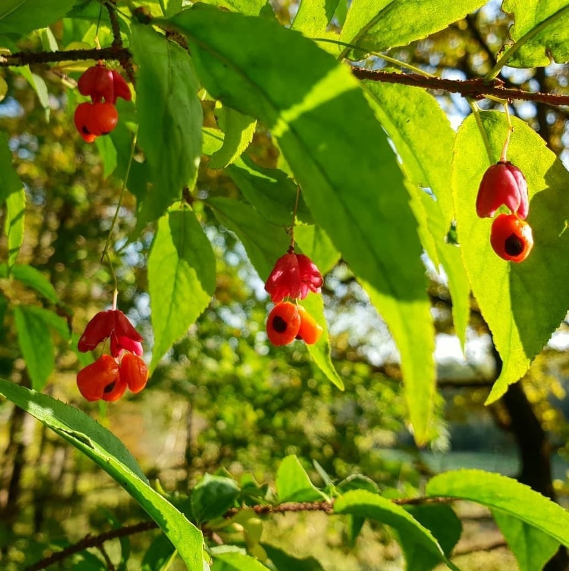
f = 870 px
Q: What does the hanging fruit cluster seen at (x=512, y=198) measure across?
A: Around 0.010m, I'd say.
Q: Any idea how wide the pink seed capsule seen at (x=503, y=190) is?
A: 0.011m
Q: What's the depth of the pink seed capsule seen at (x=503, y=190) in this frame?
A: Approximately 0.158m.
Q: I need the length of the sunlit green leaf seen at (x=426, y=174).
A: That's around 0.051m.
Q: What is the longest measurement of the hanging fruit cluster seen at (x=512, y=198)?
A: Maybe 0.023m.
